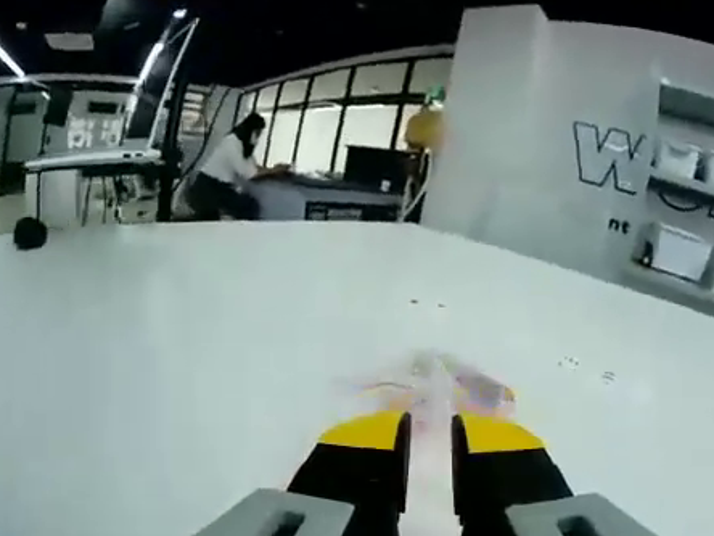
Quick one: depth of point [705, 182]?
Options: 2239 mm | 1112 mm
1112 mm
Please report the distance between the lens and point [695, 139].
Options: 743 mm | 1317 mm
1317 mm
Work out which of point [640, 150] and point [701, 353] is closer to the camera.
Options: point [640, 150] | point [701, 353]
point [701, 353]
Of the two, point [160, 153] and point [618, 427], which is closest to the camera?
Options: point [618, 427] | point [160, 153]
point [618, 427]
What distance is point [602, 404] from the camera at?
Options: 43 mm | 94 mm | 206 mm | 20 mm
206 mm
